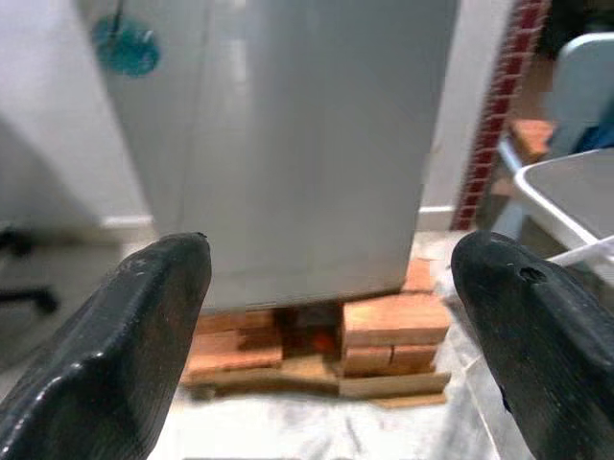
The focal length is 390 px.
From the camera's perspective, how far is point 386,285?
0.820 metres

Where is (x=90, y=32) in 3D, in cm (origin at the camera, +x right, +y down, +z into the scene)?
(-24.8, -22.4, 43.8)

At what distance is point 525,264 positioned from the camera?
0.251 feet

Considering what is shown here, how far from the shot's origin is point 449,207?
1.183 m

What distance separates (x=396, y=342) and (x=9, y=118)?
1.061 meters

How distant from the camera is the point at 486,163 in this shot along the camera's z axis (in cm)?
107.0

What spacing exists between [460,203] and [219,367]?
81.6 centimetres

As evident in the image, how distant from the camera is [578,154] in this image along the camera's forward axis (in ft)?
2.770

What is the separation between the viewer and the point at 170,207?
1.981ft

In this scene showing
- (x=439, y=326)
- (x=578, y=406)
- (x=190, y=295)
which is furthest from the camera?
(x=439, y=326)

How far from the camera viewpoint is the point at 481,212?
121.0 centimetres

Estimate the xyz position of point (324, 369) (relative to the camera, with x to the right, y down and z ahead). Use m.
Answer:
(0.036, 0.324, 0.890)

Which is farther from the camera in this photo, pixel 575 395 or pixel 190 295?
pixel 190 295

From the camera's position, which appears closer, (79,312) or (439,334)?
(79,312)

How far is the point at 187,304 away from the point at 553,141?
1020mm

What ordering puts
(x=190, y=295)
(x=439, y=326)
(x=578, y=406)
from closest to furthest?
(x=578, y=406)
(x=190, y=295)
(x=439, y=326)

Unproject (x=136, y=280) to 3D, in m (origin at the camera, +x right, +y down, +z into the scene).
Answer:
(-0.031, 0.009, 0.069)

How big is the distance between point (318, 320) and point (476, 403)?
0.403m

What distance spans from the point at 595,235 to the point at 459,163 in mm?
490

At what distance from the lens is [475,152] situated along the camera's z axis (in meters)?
1.051

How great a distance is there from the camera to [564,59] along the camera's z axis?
757 mm

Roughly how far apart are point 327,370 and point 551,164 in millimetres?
663

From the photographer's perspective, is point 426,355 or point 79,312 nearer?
point 79,312
